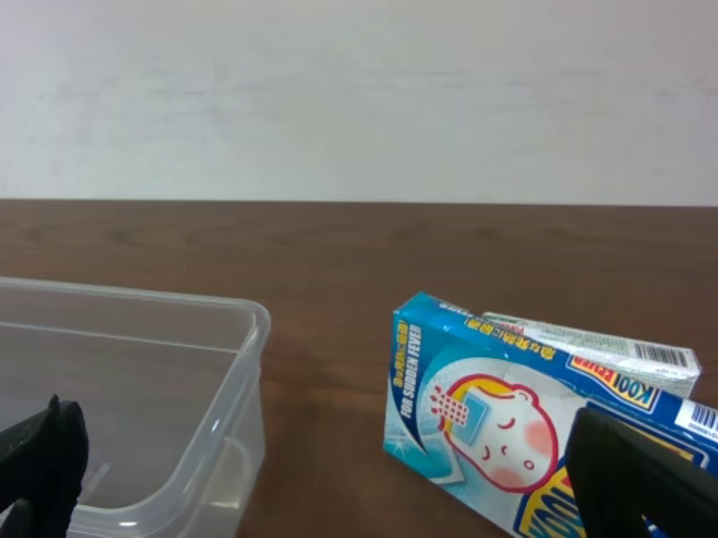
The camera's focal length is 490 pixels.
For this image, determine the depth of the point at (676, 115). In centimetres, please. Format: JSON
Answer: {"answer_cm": 54.1}
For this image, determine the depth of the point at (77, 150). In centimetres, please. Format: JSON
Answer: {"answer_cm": 59.0}
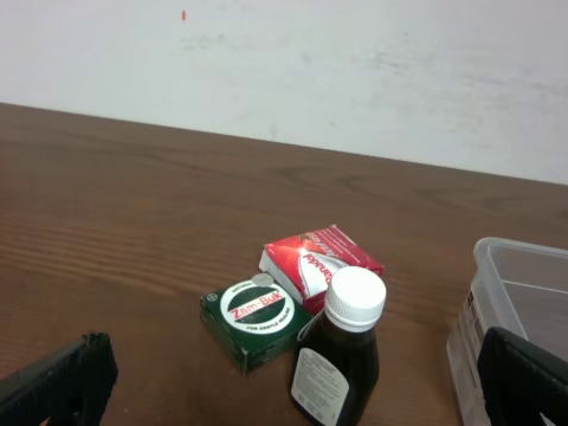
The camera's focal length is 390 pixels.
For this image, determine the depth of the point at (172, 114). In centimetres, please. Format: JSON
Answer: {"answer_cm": 59.5}
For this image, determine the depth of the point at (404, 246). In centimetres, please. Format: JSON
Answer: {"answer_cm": 42.3}
